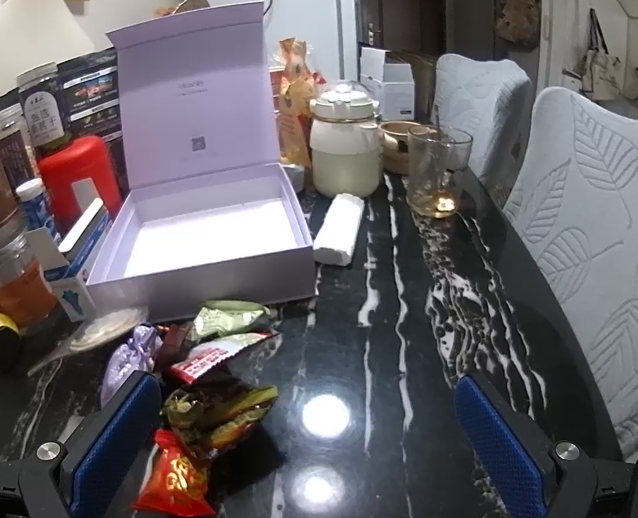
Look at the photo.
**Compute the depth of the surface at (366, 184) in camera coordinates.**
About 48.5 centimetres from the camera.

**Where along the depth axis is the surface at (415, 9), counting from the camera?**
299.6 centimetres, roughly.

**Is it the case that the surface at (401, 171) is closer to the camera than the surface at (389, 304)?**
no

**how far away is the surface at (12, 186) from the camera in this shot**
It's 27.6 centimetres away.

**The surface at (214, 233) and the surface at (402, 4): which of them is farther from the lens?**
The surface at (402, 4).

